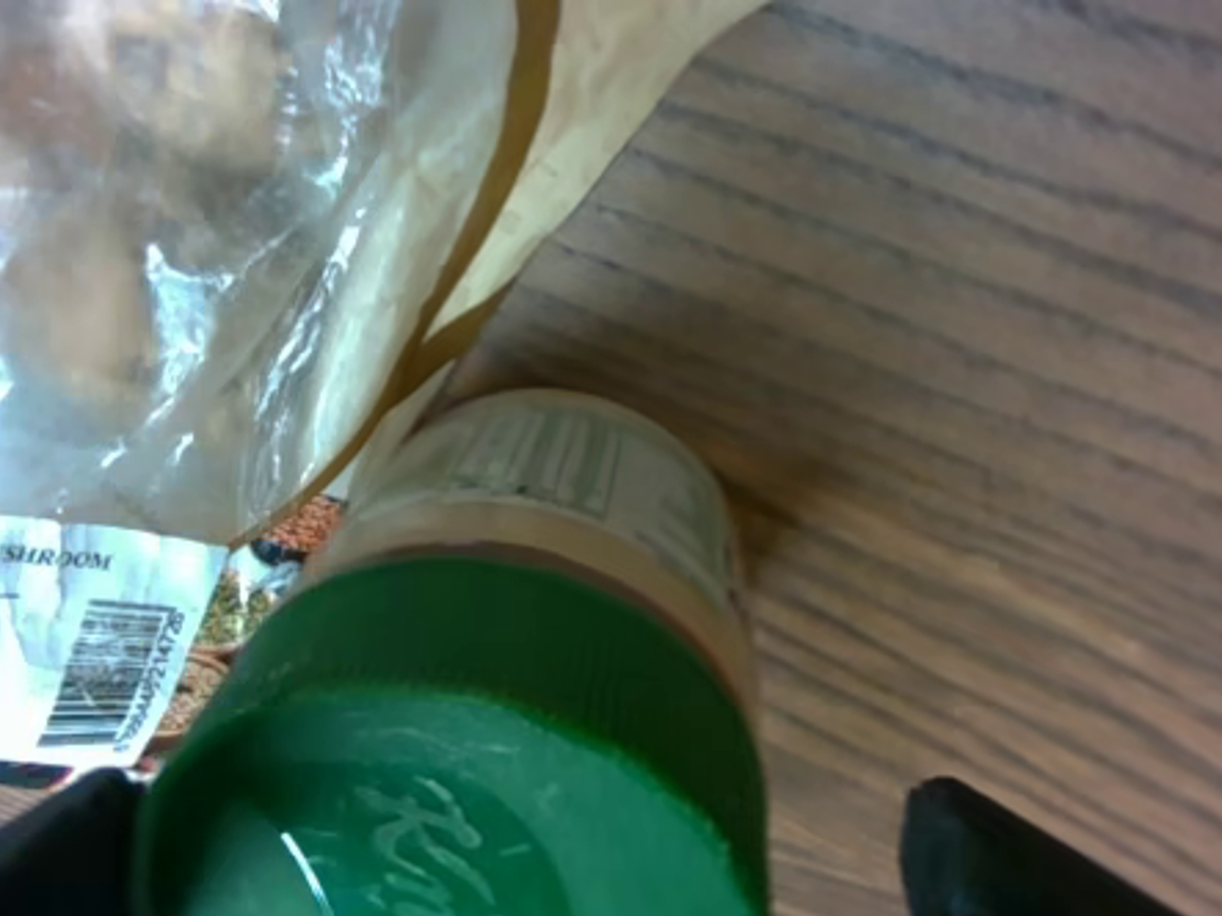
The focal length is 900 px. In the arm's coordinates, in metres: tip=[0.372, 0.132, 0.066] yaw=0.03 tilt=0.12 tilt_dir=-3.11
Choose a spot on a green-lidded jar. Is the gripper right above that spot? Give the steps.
Green-lidded jar: pixel (456, 809)
Spot straight below the gripper: (547, 821)
Error right in the image ≈ -0.006 m
Error up in the image ≈ 0.016 m
Image right, in the arm's axes = (cos(yaw), sin(yaw)) = (cos(0.03), sin(0.03)) = (1.000, 0.030)
Image up, in the arm's axes = (-sin(yaw), cos(yaw)) = (-0.030, 1.000)
Move = error right · image right + error up · image up = -0.006 · (1.000, 0.030) + 0.016 · (-0.030, 1.000) = (-0.006, 0.016) m
Target = tip + move = (0.372, 0.132) + (-0.006, 0.016) = (0.366, 0.148) m
Distance to move = √((-0.006)² + 0.016²) = 0.017 m
Lined up (within 0.02 m)? 0.017 < 0.02, so yes
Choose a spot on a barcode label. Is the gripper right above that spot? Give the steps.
Barcode label: pixel (125, 624)
Spot straight below the gripper: (547, 821)
Error right in the image ≈ -0.065 m
Error up in the image ≈ 0.001 m
Image right, in the arm's axes = (cos(yaw), sin(yaw)) = (cos(0.03), sin(0.03)) = (1.000, 0.030)
Image up, in the arm's axes = (-sin(yaw), cos(yaw)) = (-0.030, 1.000)
Move = error right · image right + error up · image up = -0.065 · (1.000, 0.030) + 0.001 · (-0.030, 1.000) = (-0.065, -0.001) m
Target = tip + move = (0.372, 0.132) + (-0.065, -0.001) = (0.307, 0.131) m
Distance to move = √((-0.065)² + (-0.001)²) = 0.065 m
Lined up (within 0.02 m)? 0.065 ≥ 0.02, so no
